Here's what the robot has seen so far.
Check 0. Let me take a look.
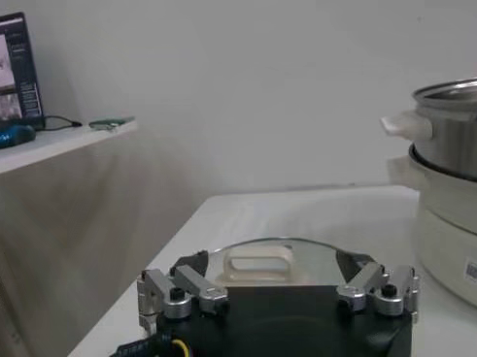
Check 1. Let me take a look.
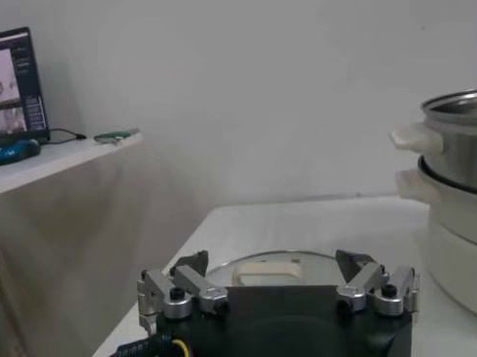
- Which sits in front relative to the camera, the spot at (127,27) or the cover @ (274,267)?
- the cover @ (274,267)
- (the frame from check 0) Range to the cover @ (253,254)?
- 0.381 m
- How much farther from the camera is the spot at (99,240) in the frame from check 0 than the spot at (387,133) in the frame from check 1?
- 0.317 m
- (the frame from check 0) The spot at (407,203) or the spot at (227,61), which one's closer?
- the spot at (407,203)
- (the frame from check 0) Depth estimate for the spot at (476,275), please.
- 0.301 m
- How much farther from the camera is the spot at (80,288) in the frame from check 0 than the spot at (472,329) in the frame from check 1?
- 0.743 m
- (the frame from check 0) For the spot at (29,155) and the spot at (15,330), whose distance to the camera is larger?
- the spot at (15,330)
